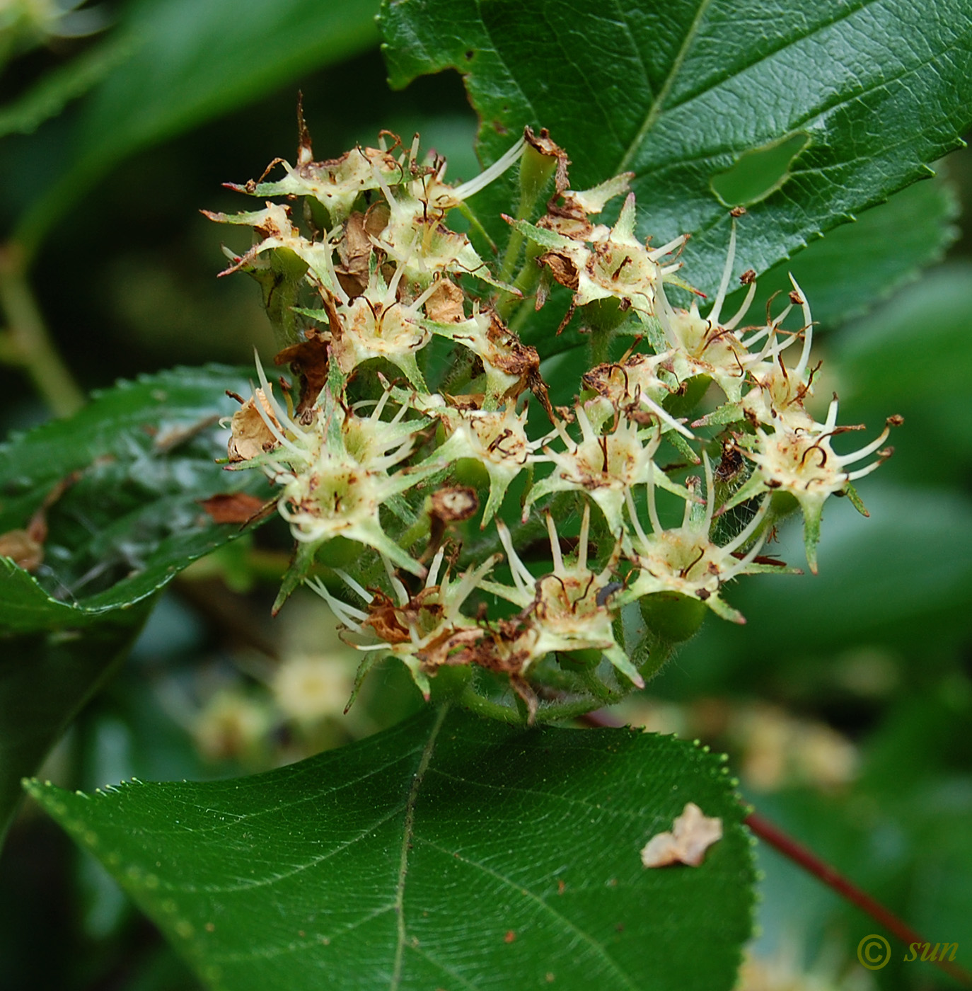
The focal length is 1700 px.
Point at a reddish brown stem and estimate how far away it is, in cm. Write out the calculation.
Location: (816, 869)
Endpoints: (593, 711), (971, 979)
Size in the image = sqrt((971 - 593)^2 + (979 - 711)^2) = 463 px
Physical size ≈ 4.9 cm
Distance from the camera = focal length * physical size / size in the image = 1700 * 4.9 / 463 = 18.0 cm
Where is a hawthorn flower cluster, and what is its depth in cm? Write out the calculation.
Location: (472, 433)
Endpoints: (209, 215), (813, 567)
Size in the image = sqrt((813 - 209)^2 + (567 - 215)^2) = 699 px
Physical size ≈ 6.0 cm
Distance from the camera = focal length * physical size / size in the image = 1700 * 6.0 / 699 = 14.6 cm
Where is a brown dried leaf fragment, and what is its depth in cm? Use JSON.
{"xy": [306, 368], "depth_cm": 15.0}
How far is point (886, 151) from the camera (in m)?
0.160
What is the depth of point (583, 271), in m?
0.150
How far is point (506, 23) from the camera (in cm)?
16.6
